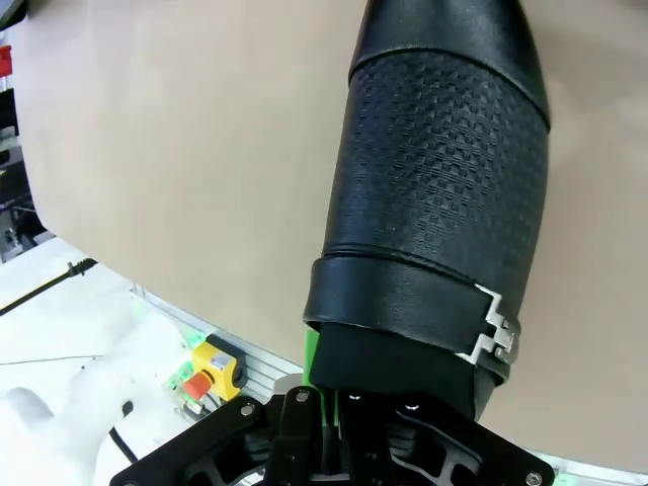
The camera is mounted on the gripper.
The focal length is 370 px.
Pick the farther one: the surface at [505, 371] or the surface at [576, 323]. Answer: the surface at [576, 323]
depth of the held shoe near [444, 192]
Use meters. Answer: about 0.105 m
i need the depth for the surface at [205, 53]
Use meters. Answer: about 0.212 m
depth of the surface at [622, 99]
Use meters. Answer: about 0.113 m
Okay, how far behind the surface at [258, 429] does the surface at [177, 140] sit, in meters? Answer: about 0.164 m
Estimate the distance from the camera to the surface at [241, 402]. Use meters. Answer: about 0.101 m
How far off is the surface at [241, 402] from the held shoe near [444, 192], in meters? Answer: about 0.087 m
